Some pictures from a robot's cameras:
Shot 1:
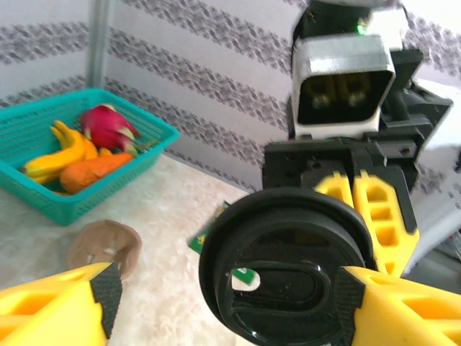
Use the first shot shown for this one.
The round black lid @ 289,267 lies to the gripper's right.
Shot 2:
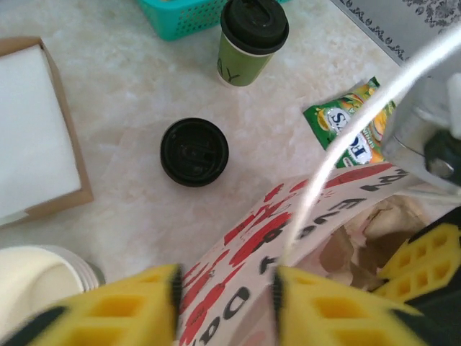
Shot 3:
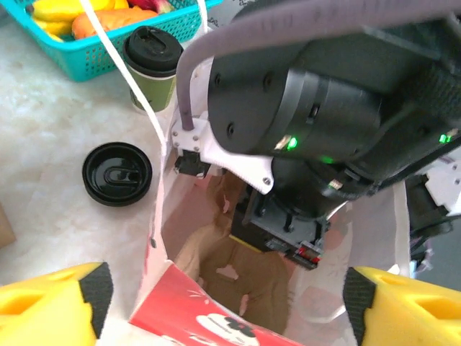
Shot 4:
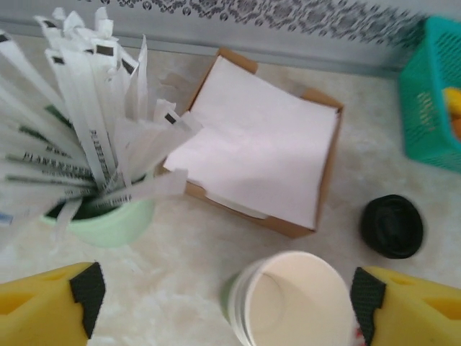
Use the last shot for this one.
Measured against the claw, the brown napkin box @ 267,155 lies right.
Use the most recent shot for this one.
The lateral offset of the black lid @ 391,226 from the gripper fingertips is 240 millimetres to the right.
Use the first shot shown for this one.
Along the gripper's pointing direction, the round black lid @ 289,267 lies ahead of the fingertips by 30 millimetres.
